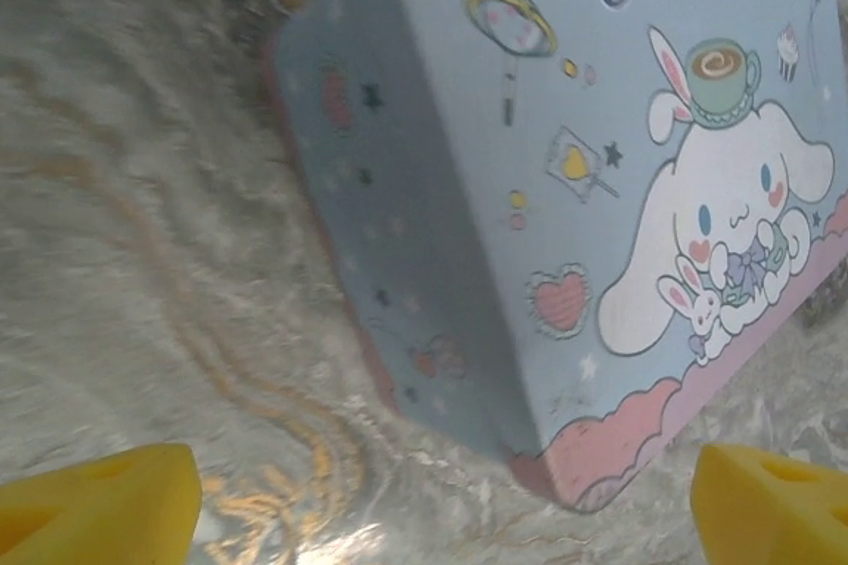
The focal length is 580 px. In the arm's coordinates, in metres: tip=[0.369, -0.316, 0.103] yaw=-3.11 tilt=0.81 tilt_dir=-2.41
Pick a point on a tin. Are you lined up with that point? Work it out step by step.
Tin: pixel (606, 185)
Where the gripper would land if lowered straight down: (249, 390)
Offset right in the picture ≈ 0.052 m
Offset up in the picture ≈ 0.051 m
Picture right, in the arm's axes = (cos(yaw), sin(yaw)) = (cos(-3.11), sin(-3.11)) = (-1.000, -0.032)
Picture up, in the arm's axes = (-sin(yaw), cos(yaw)) = (0.032, -1.000)
Move = offset right * picture right + offset up * picture up = 0.052 * (-1.000, -0.032) + 0.051 * (0.032, -1.000) = (-0.050, -0.053) m
New position = tip + move = (0.369, -0.316) + (-0.050, -0.053) = (0.319, -0.369) m
Distance to move = sqrt((-0.050)^2 + (-0.053)^2) = 0.073 m
Lined up (within 0.02 m)? 0.073 >= 0.02, so no
